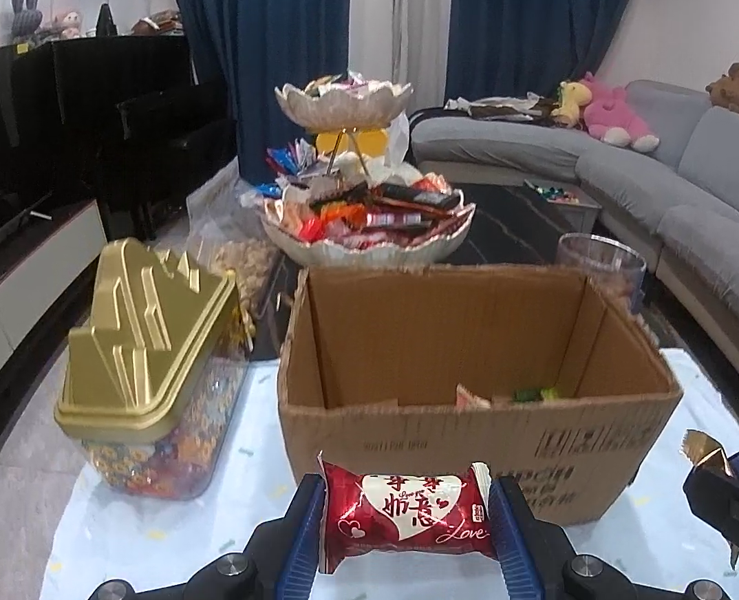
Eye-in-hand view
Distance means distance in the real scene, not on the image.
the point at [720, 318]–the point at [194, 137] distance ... 2.21 metres
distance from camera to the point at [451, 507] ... 0.10 metres
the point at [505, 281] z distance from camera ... 0.32 metres
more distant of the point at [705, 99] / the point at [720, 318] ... the point at [705, 99]
